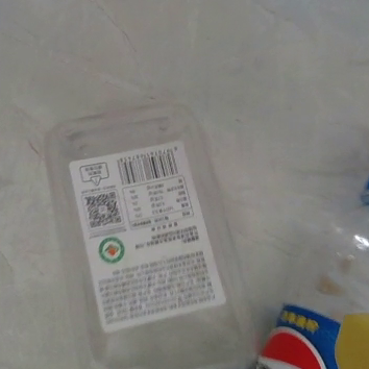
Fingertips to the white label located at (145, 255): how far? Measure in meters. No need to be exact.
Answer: 0.11 m away.
